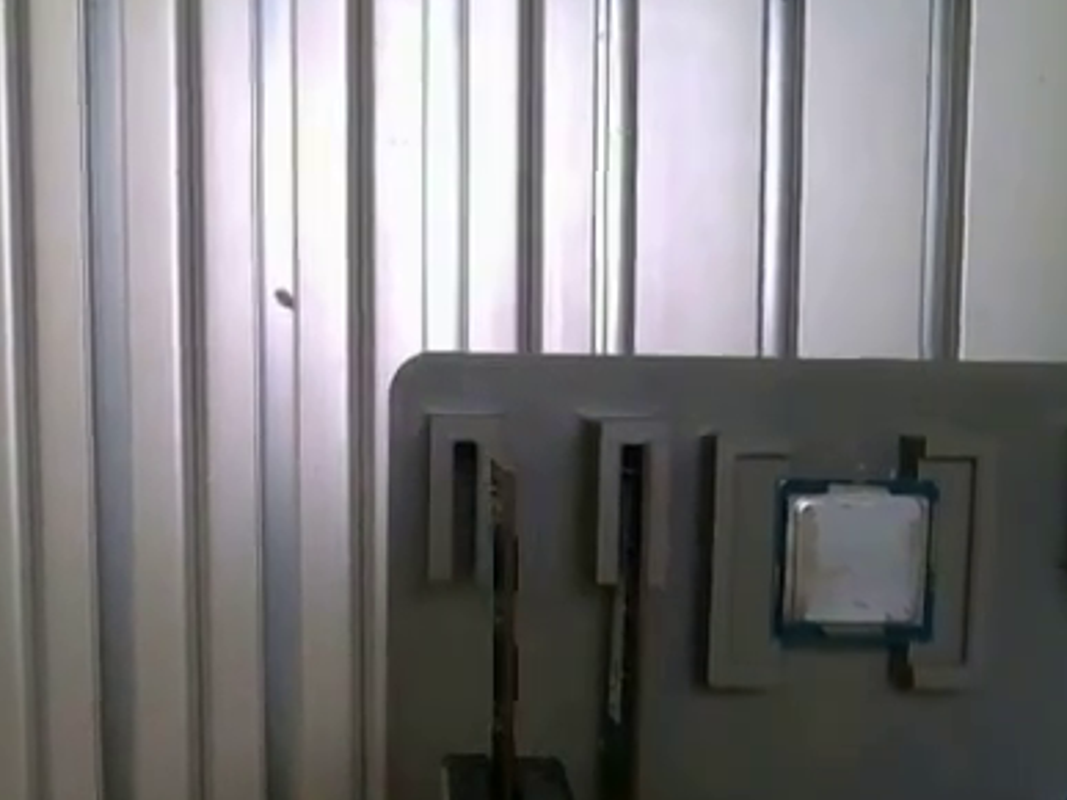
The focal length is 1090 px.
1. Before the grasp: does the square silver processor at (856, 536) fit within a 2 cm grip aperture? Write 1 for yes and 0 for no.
0
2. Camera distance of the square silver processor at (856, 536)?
Around 24 cm
